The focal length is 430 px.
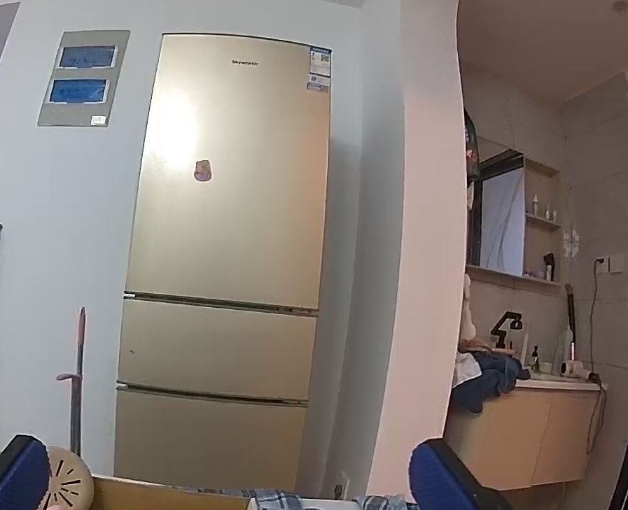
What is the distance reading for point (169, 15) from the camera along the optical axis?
168.8 cm

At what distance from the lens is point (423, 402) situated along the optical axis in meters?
1.266

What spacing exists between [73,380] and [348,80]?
164.2 centimetres

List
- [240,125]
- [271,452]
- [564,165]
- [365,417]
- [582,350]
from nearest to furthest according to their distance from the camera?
[271,452]
[240,125]
[365,417]
[582,350]
[564,165]

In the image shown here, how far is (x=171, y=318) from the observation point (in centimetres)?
106.0

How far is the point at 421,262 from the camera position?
1310 millimetres

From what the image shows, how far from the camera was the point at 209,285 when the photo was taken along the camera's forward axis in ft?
3.580

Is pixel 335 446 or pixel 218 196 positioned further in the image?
pixel 335 446

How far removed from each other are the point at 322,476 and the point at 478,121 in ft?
5.774

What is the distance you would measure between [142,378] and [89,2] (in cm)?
178.3

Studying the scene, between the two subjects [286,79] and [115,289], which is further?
[115,289]

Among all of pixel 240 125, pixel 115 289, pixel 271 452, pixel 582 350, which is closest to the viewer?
pixel 271 452

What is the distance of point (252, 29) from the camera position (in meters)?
1.765

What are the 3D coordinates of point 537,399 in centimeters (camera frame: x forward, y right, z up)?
(133.5, 82.5, -46.9)

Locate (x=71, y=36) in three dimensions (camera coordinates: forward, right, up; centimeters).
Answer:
(157.3, -103.7, 106.6)

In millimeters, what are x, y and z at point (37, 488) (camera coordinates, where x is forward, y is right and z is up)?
(75, -64, -55)

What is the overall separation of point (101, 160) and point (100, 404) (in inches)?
38.61

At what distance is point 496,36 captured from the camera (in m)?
1.724

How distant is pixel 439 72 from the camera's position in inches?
55.68

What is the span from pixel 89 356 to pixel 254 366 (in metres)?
0.790

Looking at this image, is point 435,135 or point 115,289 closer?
point 435,135

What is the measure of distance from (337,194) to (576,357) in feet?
4.583

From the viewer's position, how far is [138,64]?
1.628 meters
